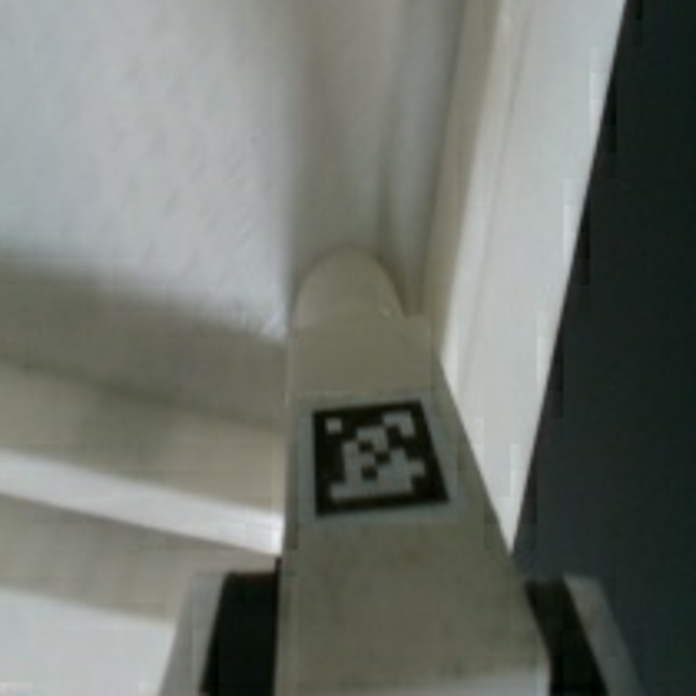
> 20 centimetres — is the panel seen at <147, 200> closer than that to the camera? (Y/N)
Y
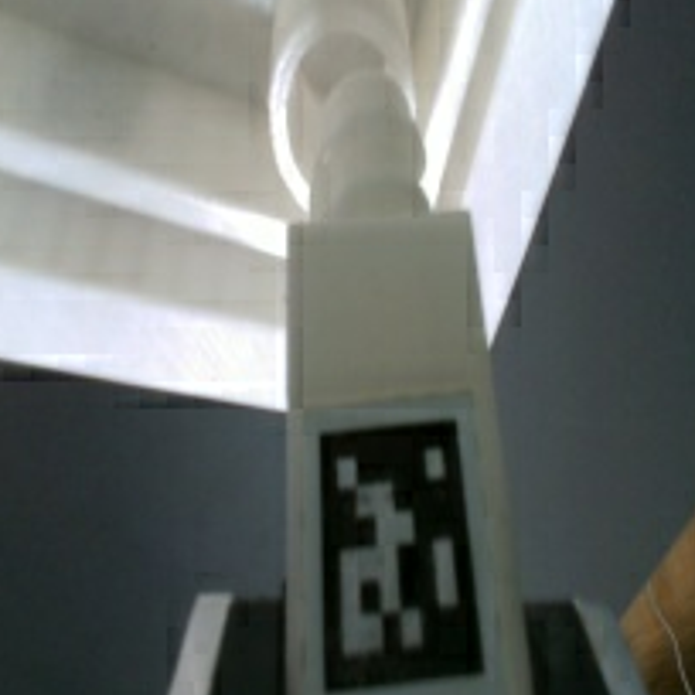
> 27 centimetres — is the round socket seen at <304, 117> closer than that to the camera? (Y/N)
Y
